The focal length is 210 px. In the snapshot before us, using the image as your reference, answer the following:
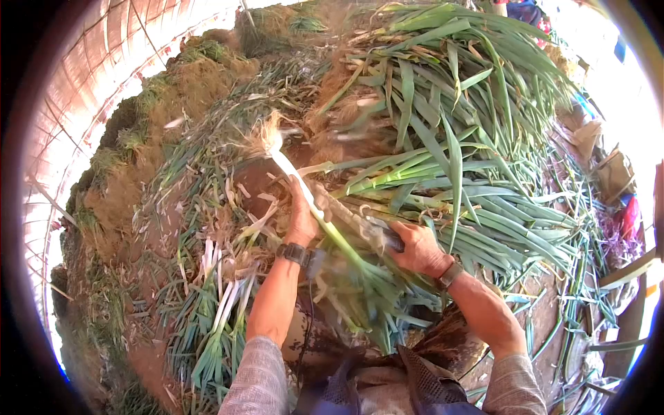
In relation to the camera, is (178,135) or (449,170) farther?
(178,135)

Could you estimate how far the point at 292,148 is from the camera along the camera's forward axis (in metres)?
1.275

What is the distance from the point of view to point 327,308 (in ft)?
2.725

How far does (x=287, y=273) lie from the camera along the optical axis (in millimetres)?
399

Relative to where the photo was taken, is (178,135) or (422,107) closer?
(422,107)

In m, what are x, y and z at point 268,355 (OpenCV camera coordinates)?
(-0.123, 0.224, 0.258)

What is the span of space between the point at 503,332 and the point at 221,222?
1.252 m

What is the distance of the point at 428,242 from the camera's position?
40.4cm

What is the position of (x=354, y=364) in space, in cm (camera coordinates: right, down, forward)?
(1.8, 36.4, 40.8)

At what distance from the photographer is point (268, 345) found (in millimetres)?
279

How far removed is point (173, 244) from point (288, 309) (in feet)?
4.345

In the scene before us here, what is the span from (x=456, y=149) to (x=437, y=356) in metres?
0.498

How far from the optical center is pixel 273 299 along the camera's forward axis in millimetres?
363

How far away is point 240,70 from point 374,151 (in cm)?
219.2

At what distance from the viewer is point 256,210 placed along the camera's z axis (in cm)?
114.5

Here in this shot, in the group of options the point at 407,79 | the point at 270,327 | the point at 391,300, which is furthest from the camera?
the point at 391,300

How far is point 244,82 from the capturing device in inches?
73.15

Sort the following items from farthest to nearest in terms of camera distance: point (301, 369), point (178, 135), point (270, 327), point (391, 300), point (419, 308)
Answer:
point (178, 135) → point (419, 308) → point (391, 300) → point (301, 369) → point (270, 327)

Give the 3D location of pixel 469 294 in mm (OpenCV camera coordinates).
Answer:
(227, 155, 326)

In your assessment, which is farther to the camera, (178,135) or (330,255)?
(178,135)

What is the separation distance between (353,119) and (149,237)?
1.813 meters

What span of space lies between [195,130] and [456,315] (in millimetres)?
2457

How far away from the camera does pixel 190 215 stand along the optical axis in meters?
1.124
